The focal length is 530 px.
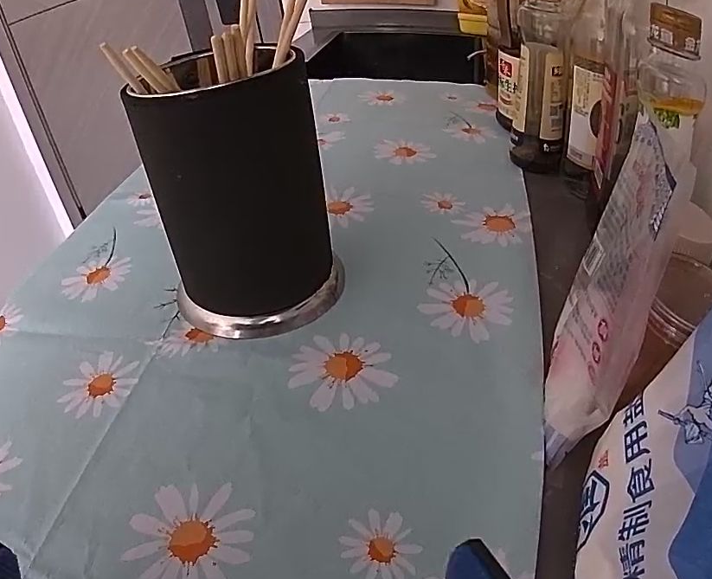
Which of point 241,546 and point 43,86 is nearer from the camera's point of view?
point 241,546

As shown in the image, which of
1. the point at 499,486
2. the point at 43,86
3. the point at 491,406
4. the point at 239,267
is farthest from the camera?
the point at 43,86

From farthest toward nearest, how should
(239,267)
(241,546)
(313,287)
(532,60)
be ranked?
(532,60) > (313,287) > (239,267) > (241,546)

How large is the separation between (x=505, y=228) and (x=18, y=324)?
0.401m

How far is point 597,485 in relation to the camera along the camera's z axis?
0.211 metres

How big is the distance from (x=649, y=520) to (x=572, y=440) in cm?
8.3

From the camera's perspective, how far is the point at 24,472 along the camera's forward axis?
0.253 metres

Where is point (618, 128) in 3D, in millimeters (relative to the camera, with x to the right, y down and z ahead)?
(200, -127, 352)

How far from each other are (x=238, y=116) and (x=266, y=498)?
0.193 metres

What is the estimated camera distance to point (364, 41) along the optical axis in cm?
108.6

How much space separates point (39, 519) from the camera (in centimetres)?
22.9

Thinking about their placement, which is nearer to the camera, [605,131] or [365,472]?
[365,472]

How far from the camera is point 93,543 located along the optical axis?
220 millimetres

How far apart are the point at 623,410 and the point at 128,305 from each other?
0.332 m

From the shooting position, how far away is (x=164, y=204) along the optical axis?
0.301 metres

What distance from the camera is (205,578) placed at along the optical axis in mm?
209

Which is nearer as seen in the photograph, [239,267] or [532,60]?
[239,267]

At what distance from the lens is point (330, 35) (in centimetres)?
106.4

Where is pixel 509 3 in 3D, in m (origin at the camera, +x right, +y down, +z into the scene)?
(0.179, -0.311, 0.499)

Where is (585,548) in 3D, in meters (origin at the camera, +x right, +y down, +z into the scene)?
(0.103, 0.100, 0.192)

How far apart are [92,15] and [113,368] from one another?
4.463 feet

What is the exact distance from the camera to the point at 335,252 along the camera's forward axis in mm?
404

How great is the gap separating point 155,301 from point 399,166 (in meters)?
0.271
